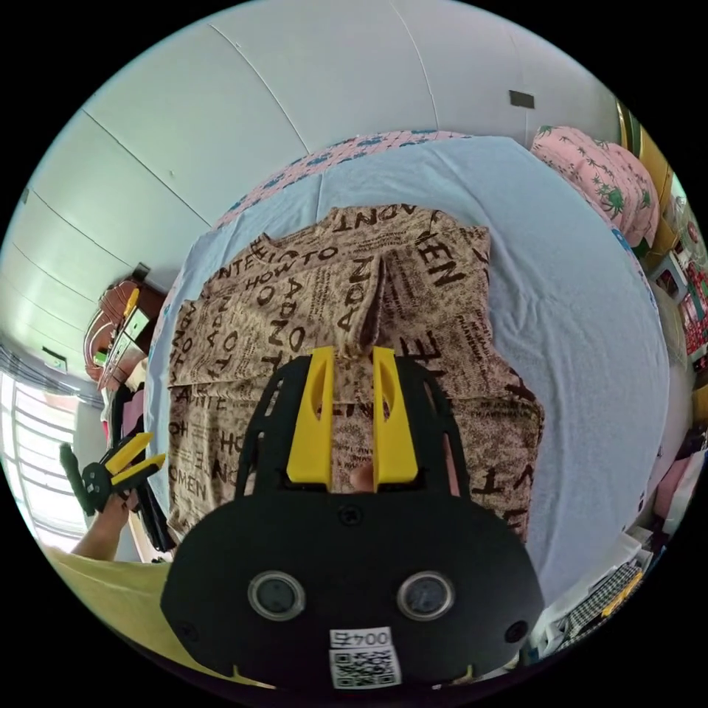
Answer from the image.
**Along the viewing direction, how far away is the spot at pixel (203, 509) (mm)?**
243mm.

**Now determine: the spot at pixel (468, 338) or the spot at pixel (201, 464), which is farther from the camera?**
It would be the spot at pixel (201, 464).

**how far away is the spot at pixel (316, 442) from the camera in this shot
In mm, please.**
68mm or so.

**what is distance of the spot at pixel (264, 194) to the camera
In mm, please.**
Looks like 540mm.

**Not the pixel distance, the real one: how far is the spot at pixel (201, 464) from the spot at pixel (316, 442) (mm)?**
Approximately 364mm.

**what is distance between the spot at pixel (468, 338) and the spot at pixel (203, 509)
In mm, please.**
Roughly 480mm in a straight line.

